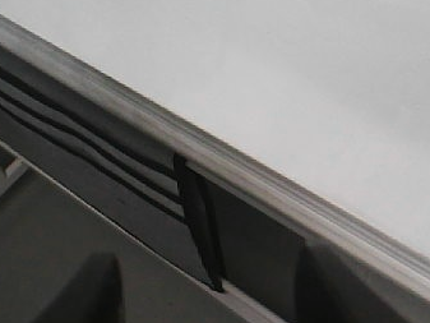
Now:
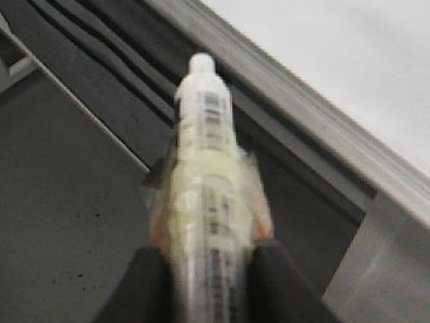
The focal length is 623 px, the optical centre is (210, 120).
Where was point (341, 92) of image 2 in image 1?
[276, 155]
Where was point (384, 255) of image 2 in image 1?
hidden
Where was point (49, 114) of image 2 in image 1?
[51, 207]
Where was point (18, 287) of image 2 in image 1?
out of view
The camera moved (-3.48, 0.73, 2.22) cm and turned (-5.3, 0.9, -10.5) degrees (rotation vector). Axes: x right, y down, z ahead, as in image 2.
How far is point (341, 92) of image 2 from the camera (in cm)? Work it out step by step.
Same point in image 1: (276, 155)
Lens distortion: small
With the camera's turn undone = (276, 155) rotated by (5.3, -0.9, 10.5) degrees = (264, 108)
Disparity in x = 264 - 341 = -77 px
Pixels from centre = 264 - 210 = 54 px
Depth = (focal length * move right - pixels from centre * move ahead) / disparity = (623 * (-3.48) - 54 * 2.22) / (-77) = (-2168.04 - 119.88) / (-77) = -2287.92 / (-77) = 29.7 cm
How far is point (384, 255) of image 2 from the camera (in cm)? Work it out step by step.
Same point in image 1: hidden, so can't triangulate
Depth ~ 42.5 cm
